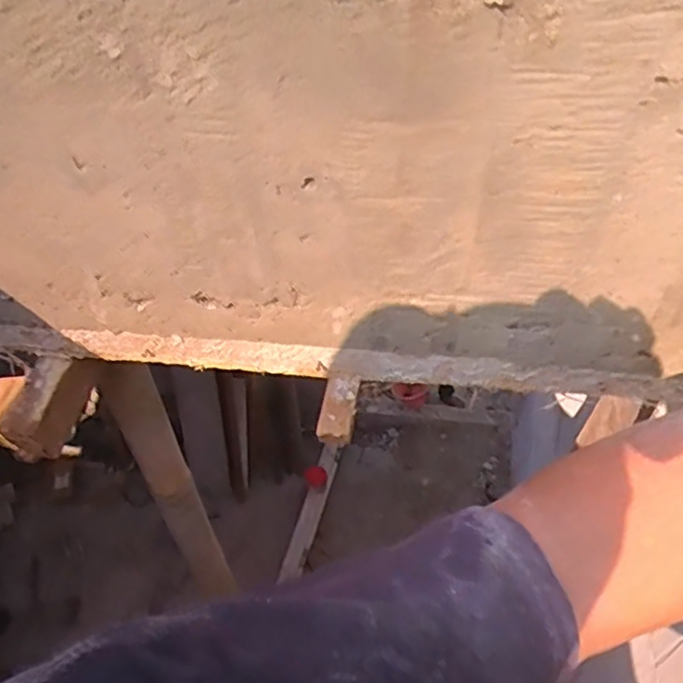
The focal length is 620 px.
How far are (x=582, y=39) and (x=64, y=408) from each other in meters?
0.48

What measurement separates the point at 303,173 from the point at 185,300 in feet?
0.51

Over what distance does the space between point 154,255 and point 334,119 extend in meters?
0.18

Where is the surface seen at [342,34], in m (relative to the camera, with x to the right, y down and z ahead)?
(0.001, -0.147, 0.296)

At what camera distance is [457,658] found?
0.724ft

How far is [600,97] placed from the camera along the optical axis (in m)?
0.30

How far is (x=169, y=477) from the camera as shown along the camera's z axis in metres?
0.81

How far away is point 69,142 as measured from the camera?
1.225 feet

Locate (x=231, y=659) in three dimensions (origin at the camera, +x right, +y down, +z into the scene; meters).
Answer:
(-0.036, 0.104, 0.203)

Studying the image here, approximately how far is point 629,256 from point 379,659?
271 millimetres

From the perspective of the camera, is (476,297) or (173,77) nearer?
(173,77)

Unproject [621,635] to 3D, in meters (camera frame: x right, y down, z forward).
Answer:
(0.123, 0.129, 0.271)

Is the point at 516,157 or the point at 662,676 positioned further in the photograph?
the point at 662,676

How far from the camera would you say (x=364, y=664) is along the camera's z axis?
212 millimetres

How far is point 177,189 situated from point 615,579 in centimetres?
32.0

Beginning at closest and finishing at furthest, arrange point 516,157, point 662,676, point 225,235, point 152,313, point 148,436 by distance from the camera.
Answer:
point 516,157
point 225,235
point 152,313
point 148,436
point 662,676

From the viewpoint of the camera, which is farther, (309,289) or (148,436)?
(148,436)

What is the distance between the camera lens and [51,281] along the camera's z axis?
472 mm

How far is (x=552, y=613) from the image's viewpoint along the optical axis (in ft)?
0.82

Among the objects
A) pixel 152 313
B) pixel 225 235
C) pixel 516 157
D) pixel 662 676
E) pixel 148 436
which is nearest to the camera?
pixel 516 157

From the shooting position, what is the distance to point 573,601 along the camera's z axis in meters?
0.26

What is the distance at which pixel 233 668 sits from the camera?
0.20m

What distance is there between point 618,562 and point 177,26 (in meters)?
0.33
